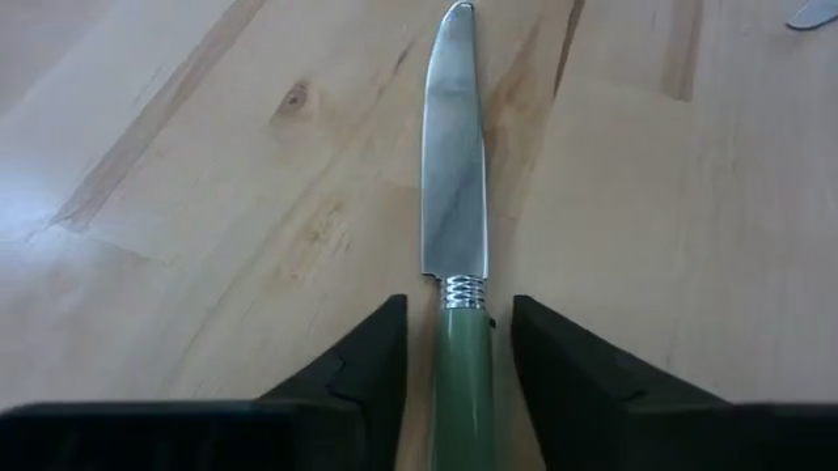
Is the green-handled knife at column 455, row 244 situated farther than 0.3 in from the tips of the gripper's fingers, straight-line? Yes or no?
yes
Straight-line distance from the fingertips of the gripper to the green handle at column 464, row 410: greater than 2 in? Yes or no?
no
